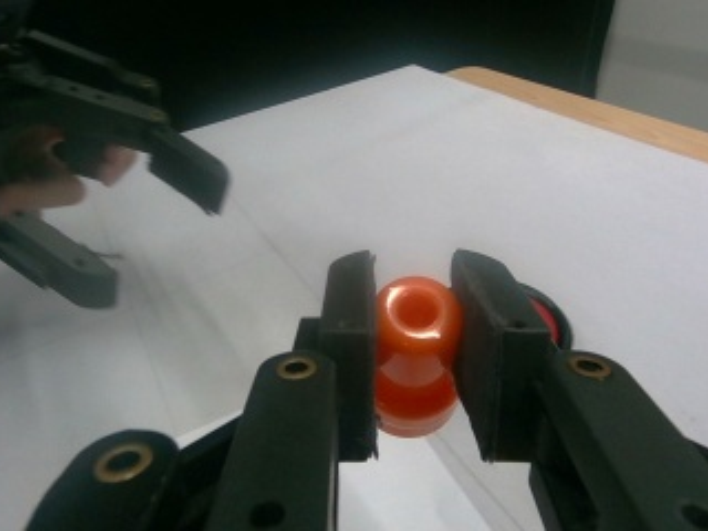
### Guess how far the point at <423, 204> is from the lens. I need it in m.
0.338 meters

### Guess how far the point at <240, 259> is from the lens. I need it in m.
0.310 meters

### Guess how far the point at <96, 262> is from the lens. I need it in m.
0.173 meters

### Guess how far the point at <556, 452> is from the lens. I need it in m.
0.065 meters

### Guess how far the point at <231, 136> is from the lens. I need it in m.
0.467 meters

